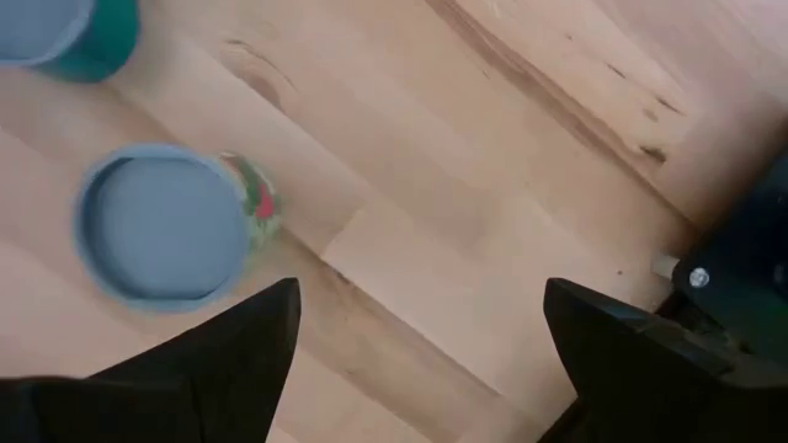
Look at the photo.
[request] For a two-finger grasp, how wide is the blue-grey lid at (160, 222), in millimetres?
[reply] 62 mm
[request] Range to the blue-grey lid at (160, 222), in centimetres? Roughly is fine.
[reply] 15 cm
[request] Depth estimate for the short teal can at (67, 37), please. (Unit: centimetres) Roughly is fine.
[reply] 16 cm
